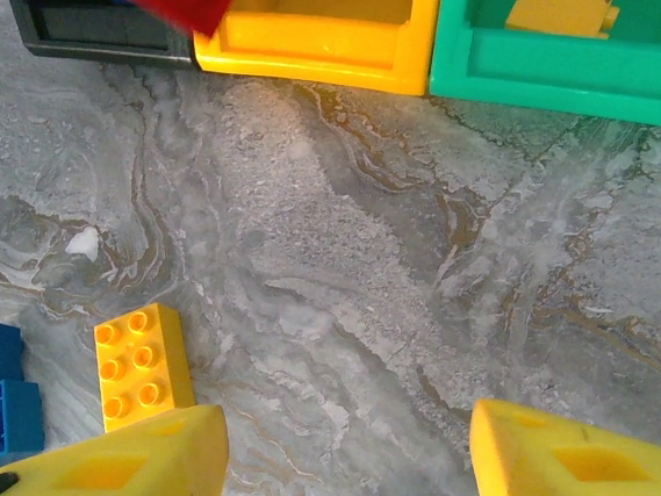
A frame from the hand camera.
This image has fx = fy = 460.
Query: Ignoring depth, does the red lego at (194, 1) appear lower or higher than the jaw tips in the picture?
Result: In the picture, the red lego at (194, 1) appears higher than the jaw tips.
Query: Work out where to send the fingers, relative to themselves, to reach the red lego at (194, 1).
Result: Approximately 52 millimetres to the left, 84 millimetres up and 108 millimetres forward.
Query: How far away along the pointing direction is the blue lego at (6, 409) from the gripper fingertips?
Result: 78 millimetres.
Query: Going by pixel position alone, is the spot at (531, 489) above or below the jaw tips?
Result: In the frame, the spot at (531, 489) is below the jaw tips.
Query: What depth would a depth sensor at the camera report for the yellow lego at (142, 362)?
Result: The depth is 192 millimetres.
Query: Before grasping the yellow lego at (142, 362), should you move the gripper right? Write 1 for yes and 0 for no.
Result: 0
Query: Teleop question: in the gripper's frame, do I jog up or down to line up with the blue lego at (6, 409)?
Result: For pointing at the blue lego at (6, 409), the required vertical shift in gripper coordinates is down.
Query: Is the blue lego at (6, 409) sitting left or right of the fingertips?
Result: Should be left.
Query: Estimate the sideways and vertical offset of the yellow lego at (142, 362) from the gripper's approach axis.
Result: The alignment correction needed for the yellow lego at (142, 362) in gripper coordinates is 87 millimetres to the left and 53 millimetres down.
